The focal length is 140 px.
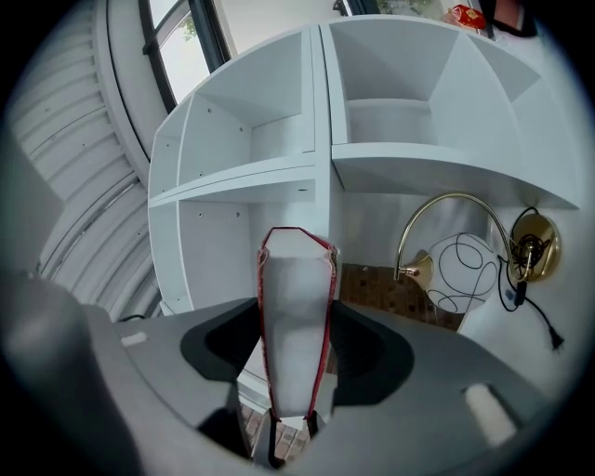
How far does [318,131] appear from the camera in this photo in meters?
0.13

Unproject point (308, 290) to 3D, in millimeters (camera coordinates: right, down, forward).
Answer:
(6, 35, 85)

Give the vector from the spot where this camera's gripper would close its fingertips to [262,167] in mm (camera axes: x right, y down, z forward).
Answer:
(-37, -136, 55)

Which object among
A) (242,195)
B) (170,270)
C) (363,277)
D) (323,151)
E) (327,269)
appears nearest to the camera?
(327,269)

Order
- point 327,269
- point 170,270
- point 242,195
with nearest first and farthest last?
point 327,269
point 242,195
point 170,270

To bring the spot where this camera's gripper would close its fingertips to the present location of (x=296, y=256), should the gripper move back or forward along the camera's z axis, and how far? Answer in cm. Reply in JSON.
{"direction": "back", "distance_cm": 2.3}

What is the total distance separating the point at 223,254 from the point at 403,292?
3.107 feet

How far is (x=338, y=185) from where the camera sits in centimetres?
19.2

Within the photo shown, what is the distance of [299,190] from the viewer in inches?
8.18

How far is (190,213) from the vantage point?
282 millimetres

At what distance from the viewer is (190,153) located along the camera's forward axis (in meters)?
0.26

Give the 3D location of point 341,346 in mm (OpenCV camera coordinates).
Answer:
(27, 69, 71)

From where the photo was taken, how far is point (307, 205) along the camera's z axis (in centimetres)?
39.7

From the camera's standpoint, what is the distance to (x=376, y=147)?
109 mm

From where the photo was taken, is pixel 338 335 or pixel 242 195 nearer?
pixel 338 335

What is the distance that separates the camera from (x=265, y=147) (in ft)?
1.39

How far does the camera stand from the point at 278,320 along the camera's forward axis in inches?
3.42

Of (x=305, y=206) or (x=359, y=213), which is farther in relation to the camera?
(x=359, y=213)

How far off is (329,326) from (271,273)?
57mm

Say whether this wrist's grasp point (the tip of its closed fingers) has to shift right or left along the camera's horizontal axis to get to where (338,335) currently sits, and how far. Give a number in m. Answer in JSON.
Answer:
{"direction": "right", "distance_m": 0.033}

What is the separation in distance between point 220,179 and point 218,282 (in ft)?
0.99

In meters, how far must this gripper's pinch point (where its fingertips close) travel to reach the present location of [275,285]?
0.03

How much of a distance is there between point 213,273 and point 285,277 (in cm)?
36.1

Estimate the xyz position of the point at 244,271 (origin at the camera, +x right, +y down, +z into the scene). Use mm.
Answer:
(-190, 131, 466)

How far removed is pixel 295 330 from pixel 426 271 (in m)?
0.22

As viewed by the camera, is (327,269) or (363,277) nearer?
(327,269)

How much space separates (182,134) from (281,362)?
1.477 feet
